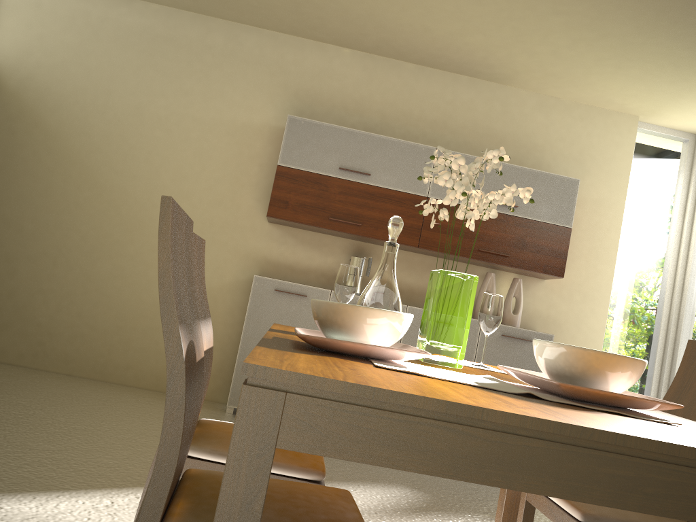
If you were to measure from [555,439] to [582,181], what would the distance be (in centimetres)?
464

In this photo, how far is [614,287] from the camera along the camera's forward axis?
5.14 meters

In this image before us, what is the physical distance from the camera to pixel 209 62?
4.83 metres

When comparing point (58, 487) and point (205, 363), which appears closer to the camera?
point (205, 363)

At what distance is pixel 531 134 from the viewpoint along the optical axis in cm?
504

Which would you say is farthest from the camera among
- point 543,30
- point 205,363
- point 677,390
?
point 543,30

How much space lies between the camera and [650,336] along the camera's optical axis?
5.14m

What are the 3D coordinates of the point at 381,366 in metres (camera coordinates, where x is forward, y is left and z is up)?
(1.12, -0.06, -0.20)

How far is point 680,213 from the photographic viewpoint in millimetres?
5223

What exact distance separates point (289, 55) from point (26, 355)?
311 centimetres

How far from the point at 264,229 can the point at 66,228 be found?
4.95 ft

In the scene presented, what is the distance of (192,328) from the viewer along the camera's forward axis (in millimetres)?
1216

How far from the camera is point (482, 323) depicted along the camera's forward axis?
1881 millimetres

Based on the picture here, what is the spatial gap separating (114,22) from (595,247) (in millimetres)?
4311

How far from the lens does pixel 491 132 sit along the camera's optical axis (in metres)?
5.01

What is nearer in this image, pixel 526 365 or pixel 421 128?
pixel 526 365

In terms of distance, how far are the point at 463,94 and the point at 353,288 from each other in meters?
3.56

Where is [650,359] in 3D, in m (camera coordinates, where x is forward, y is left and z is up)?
(5.13, -2.57, -0.84)

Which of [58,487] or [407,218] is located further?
[407,218]

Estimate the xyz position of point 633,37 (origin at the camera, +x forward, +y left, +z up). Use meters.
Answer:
(3.93, -1.86, 1.46)

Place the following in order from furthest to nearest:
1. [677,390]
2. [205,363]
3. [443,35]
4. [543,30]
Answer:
[443,35] → [543,30] → [677,390] → [205,363]

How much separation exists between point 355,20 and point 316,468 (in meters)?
3.71

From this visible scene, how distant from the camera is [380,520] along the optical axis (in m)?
2.69
